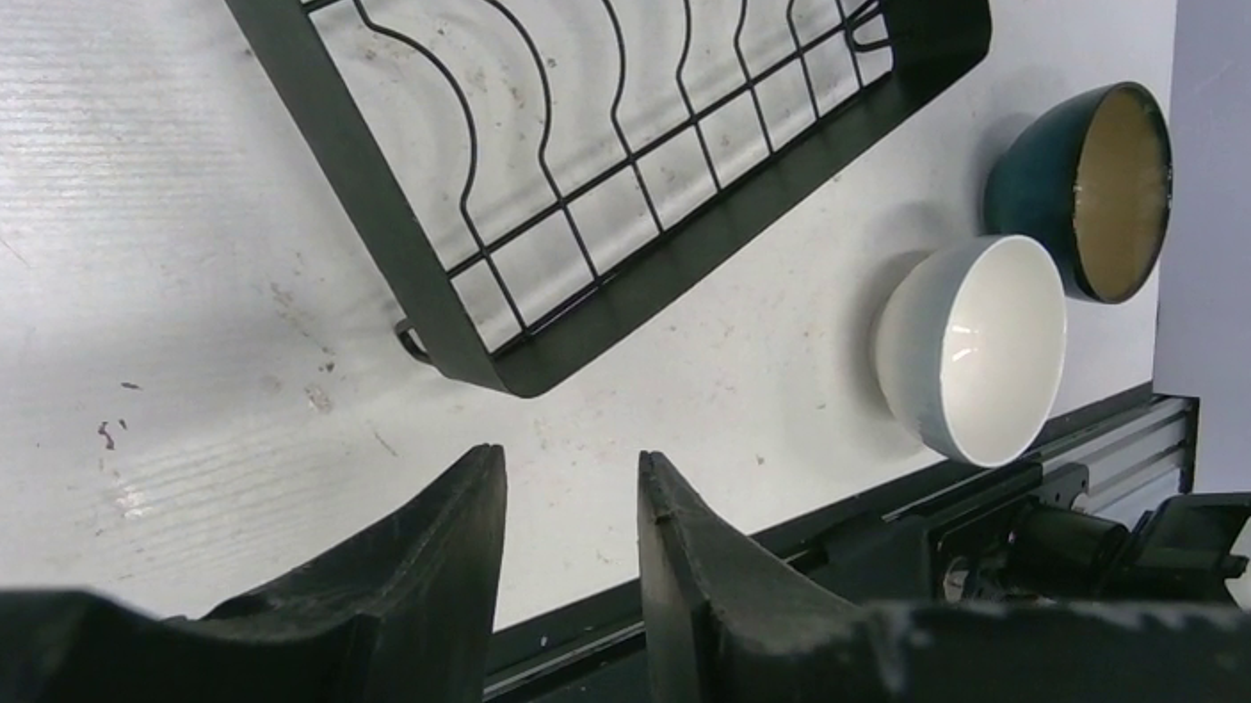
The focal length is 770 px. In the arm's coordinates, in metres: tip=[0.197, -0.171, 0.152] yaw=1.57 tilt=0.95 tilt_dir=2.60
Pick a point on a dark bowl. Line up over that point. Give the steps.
Dark bowl: at (1070, 187)
Going straight down, the gripper lands at: (343, 383)
Gap right in the picture ≈ 0.359 m
Gap up in the picture ≈ 0.087 m
Picture right, in the arm's axes = (cos(yaw), sin(yaw)) = (cos(1.57), sin(1.57)) = (0.001, 1.000)
Picture up, in the arm's axes = (-sin(yaw), cos(yaw)) = (-1.000, 0.001)
Move = gap right × picture right + gap up × picture up = 0.359 × (0.001, 1.000) + 0.087 × (-1.000, 0.001) = (-0.087, 0.359) m
New position = tip + move = (0.197, -0.171) + (-0.087, 0.359) = (0.110, 0.188) m
Length of the move = √((-0.087)² + 0.359²) = 0.369 m
Lined up already (within 0.02 m)? 0.369 ≥ 0.02, so no
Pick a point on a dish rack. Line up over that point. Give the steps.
Dish rack: at (577, 102)
Going straight down, the gripper lands at: (343, 383)
Gap right in the picture ≈ 0.094 m
Gap up in the picture ≈ 0.106 m
Picture right, in the arm's axes = (cos(yaw), sin(yaw)) = (cos(1.57), sin(1.57)) = (0.001, 1.000)
Picture up, in the arm's axes = (-sin(yaw), cos(yaw)) = (-1.000, 0.001)
Move = gap right × picture right + gap up × picture up = 0.094 × (0.001, 1.000) + 0.106 × (-1.000, 0.001) = (-0.106, 0.094) m
New position = tip + move = (0.197, -0.171) + (-0.106, 0.094) = (0.091, -0.077) m
Length of the move = √((-0.106)² + 0.094²) = 0.142 m
Lined up already (within 0.02 m)? 0.142 ≥ 0.02, so no
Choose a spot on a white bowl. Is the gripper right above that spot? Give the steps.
White bowl: at (970, 333)
Going straight down, the gripper lands at: (343, 383)
Gap right in the picture ≈ 0.346 m
Gap up in the picture ≈ 0.008 m
Picture right, in the arm's axes = (cos(yaw), sin(yaw)) = (cos(1.57), sin(1.57)) = (0.001, 1.000)
Picture up, in the arm's axes = (-sin(yaw), cos(yaw)) = (-1.000, 0.001)
Move = gap right × picture right + gap up × picture up = 0.346 × (0.001, 1.000) + 0.008 × (-1.000, 0.001) = (-0.008, 0.346) m
New position = tip + move = (0.197, -0.171) + (-0.008, 0.346) = (0.189, 0.175) m
Length of the move = √((-0.008)² + 0.346²) = 0.346 m
Lined up (within 0.02 m)? 0.346 ≥ 0.02, so no
